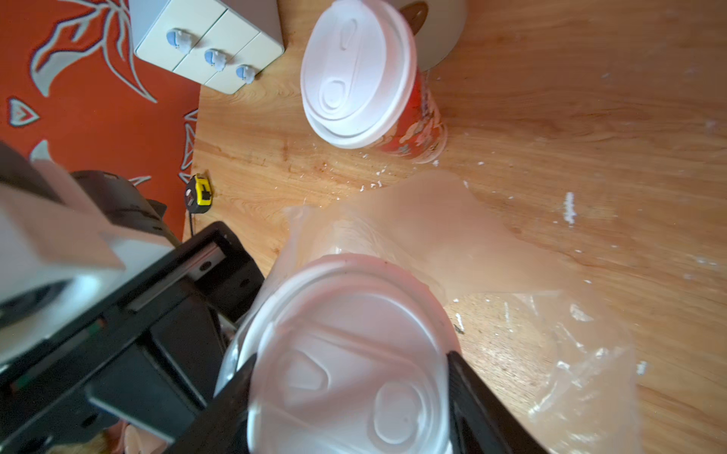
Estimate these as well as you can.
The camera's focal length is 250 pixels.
In this image, the depth of the drawer box at (208, 44) is roughly 404 mm.
Relative to the camera, the red cup at (370, 87) sits at a depth of 158 mm.
Going straight from the red cup at (370, 87) to the point at (626, 38) covers 253 mm.
The segment joining the point at (125, 403) and the drawer box at (208, 44) has a length of 469 mm.
The photo places the point at (125, 403) at a depth of 105 mm.
Going straight from the point at (570, 275) to the point at (121, 228) covers 344 mm.
From the viewpoint of this photo, the point at (627, 375) is 228 mm away.
Measured from the camera, the point at (626, 38) is 226 mm away.
